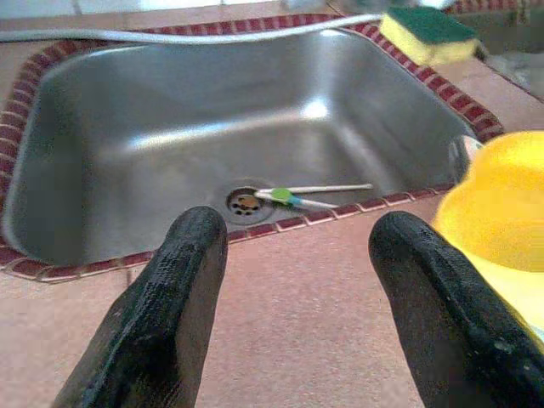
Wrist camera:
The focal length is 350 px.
Would you say point (278, 224) sits under 4 in away from the camera? True or false? -> False.
Camera distance of point (7, 382)? Report lengths in inches. A rough figure will do. -> Approx. 6 in.
Estimate the camera's range to point (252, 209). Report lengths in inches. A rough figure will do. -> Approx. 18 in.
What depth does the camera see point (371, 22) at? Report lengths in inches. A rough figure will do. -> Approx. 17 in.
Find the depth of point (330, 354). Report lengths in inches. A rough figure will do. -> Approx. 7 in.
